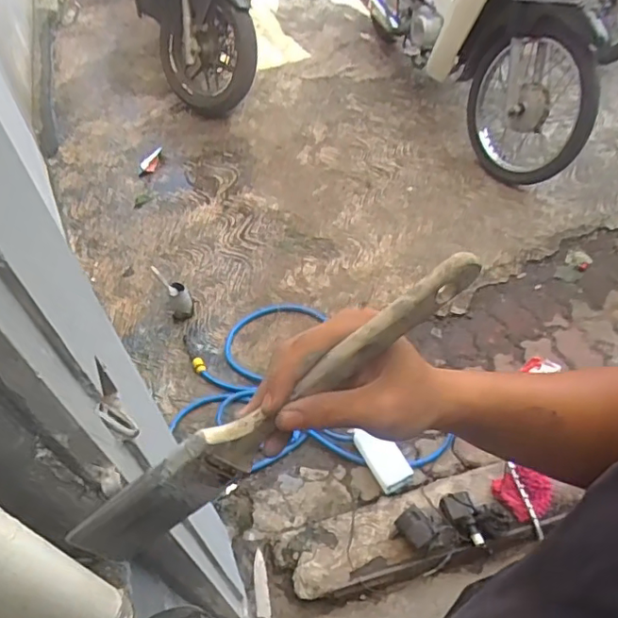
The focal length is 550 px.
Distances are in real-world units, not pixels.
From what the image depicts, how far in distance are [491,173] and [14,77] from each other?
2061 mm

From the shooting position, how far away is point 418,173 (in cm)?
246.2

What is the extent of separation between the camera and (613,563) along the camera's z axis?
10.46 inches

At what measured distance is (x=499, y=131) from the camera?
2389 mm

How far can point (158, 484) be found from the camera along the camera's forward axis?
0.990 feet

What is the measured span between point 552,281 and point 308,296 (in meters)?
0.87

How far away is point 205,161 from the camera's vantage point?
253.1 centimetres

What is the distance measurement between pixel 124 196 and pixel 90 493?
6.827 feet

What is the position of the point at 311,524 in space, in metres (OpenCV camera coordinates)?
(0.008, 0.606, 1.459)

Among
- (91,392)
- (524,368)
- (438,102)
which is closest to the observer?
(91,392)

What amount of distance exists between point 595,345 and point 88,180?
2.10m

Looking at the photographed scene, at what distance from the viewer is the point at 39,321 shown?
0.40 m

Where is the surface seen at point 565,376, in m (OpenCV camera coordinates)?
(0.189, 0.054, 0.411)

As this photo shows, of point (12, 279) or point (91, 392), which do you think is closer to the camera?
point (12, 279)

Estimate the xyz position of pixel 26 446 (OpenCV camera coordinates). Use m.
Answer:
(-0.226, 0.112, 0.421)

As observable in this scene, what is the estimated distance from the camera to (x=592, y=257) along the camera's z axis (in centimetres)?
211.9

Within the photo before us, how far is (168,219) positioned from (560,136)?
1.66 metres

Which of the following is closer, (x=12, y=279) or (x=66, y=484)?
(x=12, y=279)

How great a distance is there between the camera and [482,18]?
2189 millimetres

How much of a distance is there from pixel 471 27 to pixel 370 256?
3.036ft

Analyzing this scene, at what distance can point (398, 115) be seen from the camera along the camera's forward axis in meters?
2.71

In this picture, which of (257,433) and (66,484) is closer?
(257,433)

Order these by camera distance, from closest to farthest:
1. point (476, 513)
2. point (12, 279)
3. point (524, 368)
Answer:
point (12, 279)
point (476, 513)
point (524, 368)
